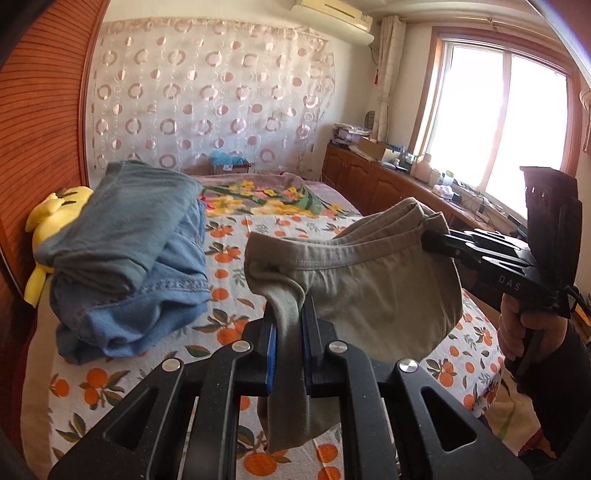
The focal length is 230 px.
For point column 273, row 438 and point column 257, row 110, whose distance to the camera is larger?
point column 257, row 110
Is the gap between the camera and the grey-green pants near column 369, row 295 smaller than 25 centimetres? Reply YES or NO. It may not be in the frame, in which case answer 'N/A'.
YES
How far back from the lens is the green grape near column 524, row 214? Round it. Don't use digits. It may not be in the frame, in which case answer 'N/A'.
N/A
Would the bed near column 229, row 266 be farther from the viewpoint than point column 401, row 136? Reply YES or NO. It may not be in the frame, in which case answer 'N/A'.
NO
